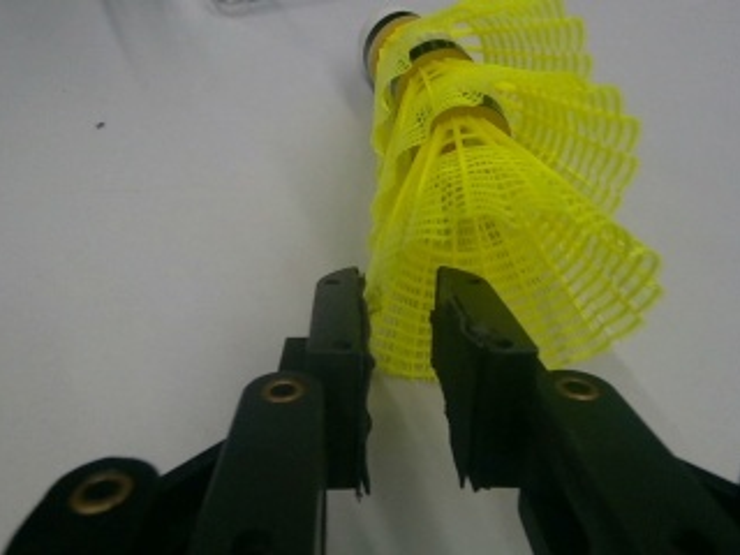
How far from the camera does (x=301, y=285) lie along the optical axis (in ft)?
0.456

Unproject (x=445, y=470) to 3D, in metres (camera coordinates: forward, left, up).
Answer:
(0.116, -0.017, -0.045)

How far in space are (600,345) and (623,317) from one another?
15 millimetres

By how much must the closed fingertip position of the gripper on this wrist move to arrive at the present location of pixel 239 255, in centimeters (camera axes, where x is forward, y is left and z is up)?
(3.0, 4.3, 1.3)

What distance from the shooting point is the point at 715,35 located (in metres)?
0.232

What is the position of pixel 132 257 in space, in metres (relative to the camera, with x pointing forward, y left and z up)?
(0.138, 0.066, 0.006)

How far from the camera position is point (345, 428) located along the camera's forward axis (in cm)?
7.3

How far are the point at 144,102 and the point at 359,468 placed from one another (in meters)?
0.153

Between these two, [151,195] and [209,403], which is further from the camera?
[151,195]

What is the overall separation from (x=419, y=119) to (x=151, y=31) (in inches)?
5.89

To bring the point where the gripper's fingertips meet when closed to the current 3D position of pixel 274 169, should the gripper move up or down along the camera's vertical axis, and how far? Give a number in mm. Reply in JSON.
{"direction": "up", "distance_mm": 41}

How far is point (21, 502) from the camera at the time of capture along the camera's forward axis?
0.339 feet

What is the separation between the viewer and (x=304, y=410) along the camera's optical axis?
65 millimetres

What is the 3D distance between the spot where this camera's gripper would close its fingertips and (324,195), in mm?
59

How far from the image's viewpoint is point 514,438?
0.246 ft

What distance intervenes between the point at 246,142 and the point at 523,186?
0.111 m

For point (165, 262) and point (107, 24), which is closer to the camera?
point (165, 262)

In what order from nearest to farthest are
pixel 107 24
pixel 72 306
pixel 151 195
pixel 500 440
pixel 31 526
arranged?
pixel 31 526 → pixel 500 440 → pixel 72 306 → pixel 151 195 → pixel 107 24

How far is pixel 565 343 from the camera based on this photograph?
0.399 ft

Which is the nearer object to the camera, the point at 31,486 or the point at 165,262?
the point at 31,486

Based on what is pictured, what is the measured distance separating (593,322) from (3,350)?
0.151 m

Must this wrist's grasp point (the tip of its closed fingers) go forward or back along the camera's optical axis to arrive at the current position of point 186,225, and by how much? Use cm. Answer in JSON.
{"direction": "forward", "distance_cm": 3.3}

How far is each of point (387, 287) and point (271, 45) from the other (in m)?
0.138

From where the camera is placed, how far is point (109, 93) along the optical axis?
0.172m

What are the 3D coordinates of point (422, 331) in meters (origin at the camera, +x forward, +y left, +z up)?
(0.109, -0.011, -0.012)

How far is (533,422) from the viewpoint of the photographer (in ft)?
0.232

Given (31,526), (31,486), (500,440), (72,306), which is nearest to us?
(31,526)
